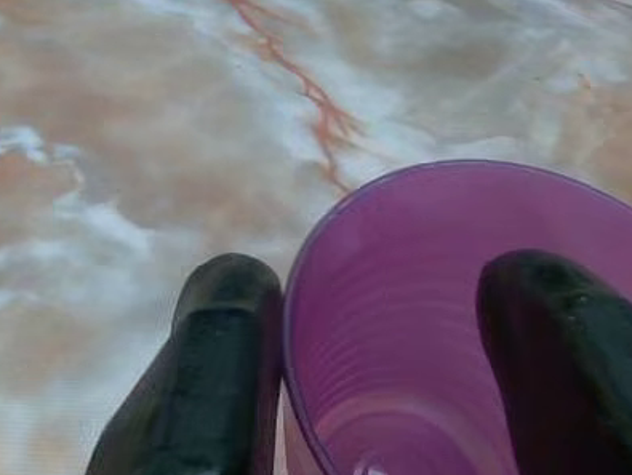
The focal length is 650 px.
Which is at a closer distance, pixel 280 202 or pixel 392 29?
pixel 280 202

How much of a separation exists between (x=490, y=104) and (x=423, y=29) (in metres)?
0.07

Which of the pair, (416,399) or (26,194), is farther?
(26,194)

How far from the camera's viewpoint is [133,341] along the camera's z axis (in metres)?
0.18

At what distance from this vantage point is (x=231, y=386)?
6.4cm

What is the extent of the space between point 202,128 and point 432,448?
0.536 feet

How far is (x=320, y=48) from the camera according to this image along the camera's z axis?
32.5 centimetres

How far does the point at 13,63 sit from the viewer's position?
11.06 inches

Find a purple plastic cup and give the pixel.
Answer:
(428, 339)

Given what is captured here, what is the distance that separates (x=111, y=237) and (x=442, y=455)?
127 millimetres

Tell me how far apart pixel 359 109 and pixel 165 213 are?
107 millimetres

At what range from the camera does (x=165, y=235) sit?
218 millimetres

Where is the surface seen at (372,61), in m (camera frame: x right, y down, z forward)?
(0.027, -0.085, 0.322)

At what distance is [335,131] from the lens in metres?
0.28

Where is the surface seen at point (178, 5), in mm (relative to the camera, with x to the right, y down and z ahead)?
(-72, -119, 338)

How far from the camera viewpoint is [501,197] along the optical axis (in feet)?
0.39

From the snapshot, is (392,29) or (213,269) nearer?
(213,269)

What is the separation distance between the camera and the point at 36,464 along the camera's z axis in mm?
155
